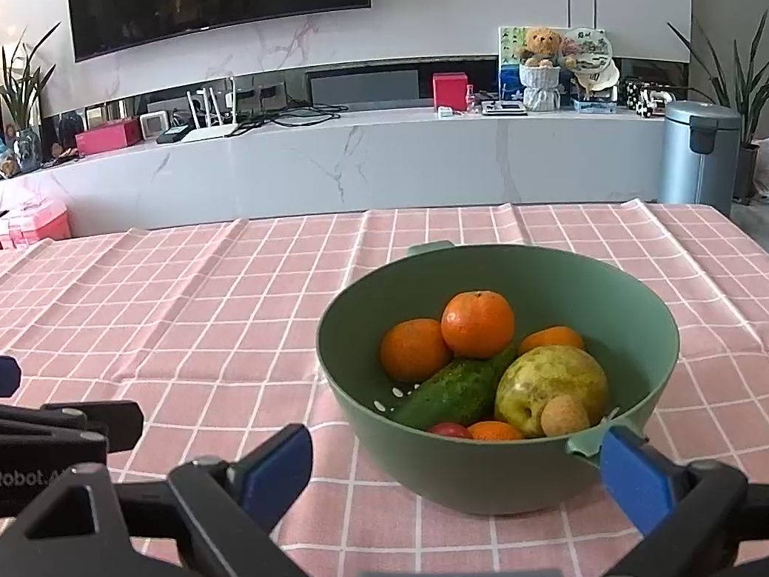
Would the green bowl at (x=645, y=336) get closer to the centre if the camera's view shifted left? Answer: no
If the image is split into two equal columns numbered 0 and 1 from the right, which holds the green bowl at (x=645, y=336), column 0 or column 1? Answer: column 0
